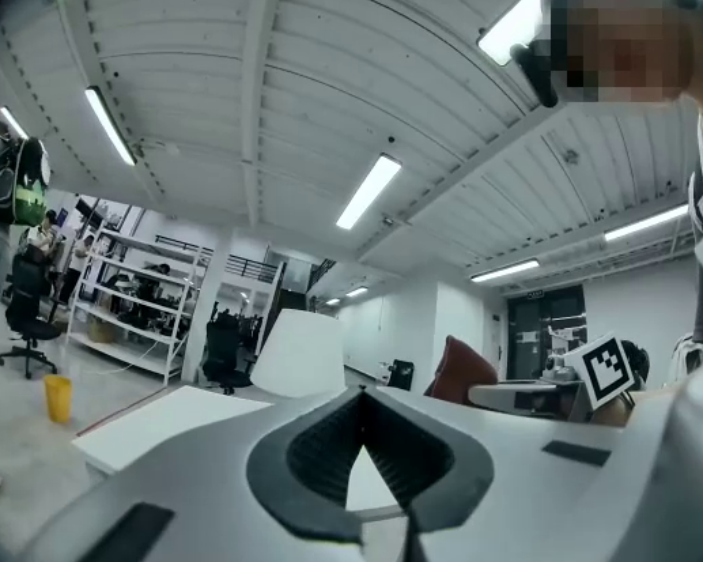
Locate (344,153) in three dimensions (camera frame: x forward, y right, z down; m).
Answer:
(1.959, -0.078, -1.338)

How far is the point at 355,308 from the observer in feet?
20.256

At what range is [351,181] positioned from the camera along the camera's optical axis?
233.8 centimetres

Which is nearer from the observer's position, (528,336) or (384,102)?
(384,102)

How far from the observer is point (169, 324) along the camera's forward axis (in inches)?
102.65

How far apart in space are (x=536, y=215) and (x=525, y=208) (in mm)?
229

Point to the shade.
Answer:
[305,355]

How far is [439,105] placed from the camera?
50.80 inches

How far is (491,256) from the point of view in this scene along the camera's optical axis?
3216 millimetres

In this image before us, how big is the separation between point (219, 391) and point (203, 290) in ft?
5.123

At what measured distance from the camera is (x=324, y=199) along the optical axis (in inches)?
107.90

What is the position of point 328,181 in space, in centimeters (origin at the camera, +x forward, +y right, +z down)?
(240.2, -28.9, -122.9)

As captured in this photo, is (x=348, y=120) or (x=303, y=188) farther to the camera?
(x=303, y=188)

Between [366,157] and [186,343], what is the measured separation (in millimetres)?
3732

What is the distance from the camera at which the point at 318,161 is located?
2.106 meters

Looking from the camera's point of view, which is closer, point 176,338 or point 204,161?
point 204,161

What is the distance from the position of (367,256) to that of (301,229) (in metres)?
1.301

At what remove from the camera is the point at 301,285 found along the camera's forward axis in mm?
6482
